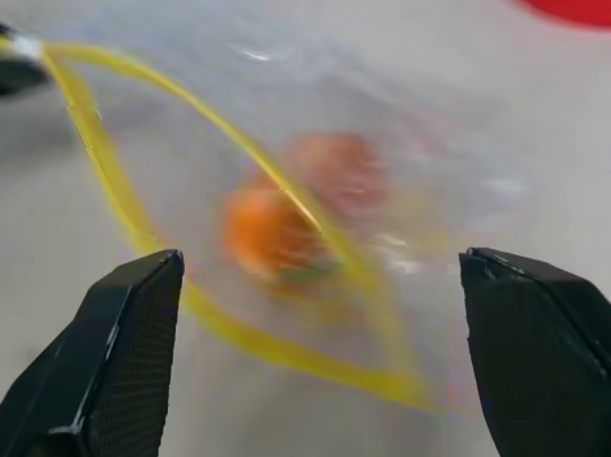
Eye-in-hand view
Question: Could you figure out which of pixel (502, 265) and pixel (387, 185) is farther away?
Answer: pixel (387, 185)

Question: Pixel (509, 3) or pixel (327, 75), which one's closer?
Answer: pixel (327, 75)

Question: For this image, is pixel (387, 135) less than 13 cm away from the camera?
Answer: no

